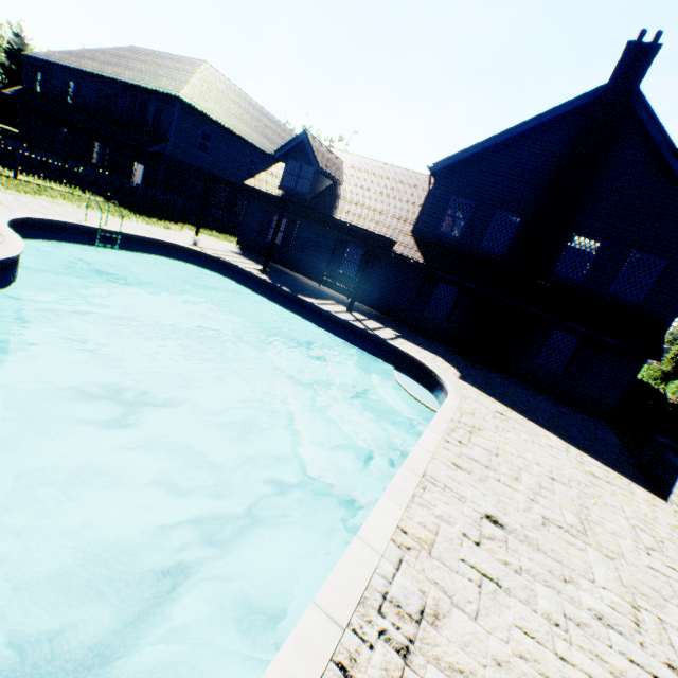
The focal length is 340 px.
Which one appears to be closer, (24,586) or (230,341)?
(24,586)

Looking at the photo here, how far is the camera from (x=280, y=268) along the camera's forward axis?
18.4m

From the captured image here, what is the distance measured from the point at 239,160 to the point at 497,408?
27450mm

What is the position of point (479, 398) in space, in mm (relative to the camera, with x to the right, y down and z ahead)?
(3943, 1681, 9523)

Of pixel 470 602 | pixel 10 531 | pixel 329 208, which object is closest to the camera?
pixel 470 602

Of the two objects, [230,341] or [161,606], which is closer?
[161,606]

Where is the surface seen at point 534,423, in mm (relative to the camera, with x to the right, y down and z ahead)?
(5378, 2317, 9328)

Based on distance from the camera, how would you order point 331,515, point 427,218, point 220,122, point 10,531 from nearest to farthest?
point 10,531, point 331,515, point 427,218, point 220,122

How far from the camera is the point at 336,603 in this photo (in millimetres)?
2668

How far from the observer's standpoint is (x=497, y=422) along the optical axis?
825 centimetres

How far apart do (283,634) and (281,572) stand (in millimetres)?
859

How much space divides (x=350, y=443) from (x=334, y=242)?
1212cm

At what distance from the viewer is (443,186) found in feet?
49.6

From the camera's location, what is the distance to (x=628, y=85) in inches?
459

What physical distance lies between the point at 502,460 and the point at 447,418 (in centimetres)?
125

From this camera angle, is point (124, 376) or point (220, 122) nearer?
point (124, 376)

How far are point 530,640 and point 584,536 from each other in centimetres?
269

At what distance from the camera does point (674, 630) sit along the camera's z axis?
3.85m

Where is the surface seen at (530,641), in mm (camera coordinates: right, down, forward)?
(1716, 2715, 3043)

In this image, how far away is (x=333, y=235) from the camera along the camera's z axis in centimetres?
1772

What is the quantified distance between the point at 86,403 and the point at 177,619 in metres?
4.99

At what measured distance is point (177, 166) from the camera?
77.1 ft

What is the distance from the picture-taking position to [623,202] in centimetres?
1244
